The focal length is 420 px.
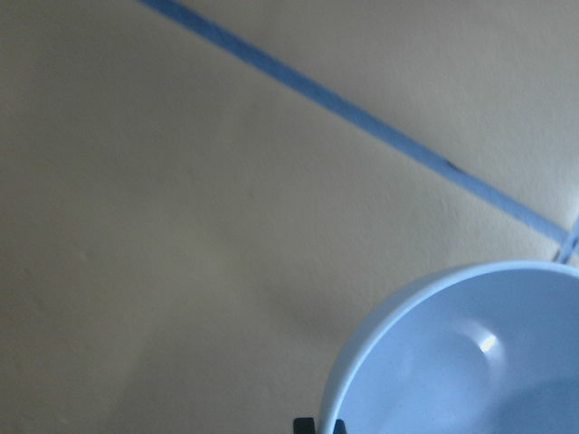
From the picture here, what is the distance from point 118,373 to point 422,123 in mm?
221

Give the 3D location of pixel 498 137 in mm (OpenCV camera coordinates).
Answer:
(127, -50, 255)

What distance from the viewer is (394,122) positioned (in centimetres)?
24.2

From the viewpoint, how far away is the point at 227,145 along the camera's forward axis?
22.6 cm

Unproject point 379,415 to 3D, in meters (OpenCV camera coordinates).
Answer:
(0.041, 0.089, 0.190)

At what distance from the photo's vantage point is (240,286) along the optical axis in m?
0.237

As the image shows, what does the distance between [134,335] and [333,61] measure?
0.185 metres

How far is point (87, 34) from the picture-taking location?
0.683 ft

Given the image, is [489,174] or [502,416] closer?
[502,416]

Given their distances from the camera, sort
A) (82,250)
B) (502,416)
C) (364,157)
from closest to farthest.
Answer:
1. (502,416)
2. (82,250)
3. (364,157)

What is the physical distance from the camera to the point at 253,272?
23.7cm

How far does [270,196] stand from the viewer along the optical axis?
234mm

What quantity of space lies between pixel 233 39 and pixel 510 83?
0.166 metres

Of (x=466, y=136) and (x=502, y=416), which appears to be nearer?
(x=502, y=416)

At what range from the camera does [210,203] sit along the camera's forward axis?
0.228 metres

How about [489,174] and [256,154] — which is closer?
[256,154]

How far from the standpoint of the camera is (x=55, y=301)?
22.0 centimetres

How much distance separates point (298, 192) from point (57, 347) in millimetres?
154

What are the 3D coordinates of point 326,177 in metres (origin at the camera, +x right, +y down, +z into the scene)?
(0.020, -0.024, 0.238)

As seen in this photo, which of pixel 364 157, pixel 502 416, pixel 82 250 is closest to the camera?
pixel 502 416

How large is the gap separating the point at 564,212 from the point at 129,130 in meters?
0.267

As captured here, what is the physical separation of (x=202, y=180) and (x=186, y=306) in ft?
0.231

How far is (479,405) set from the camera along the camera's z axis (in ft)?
0.651
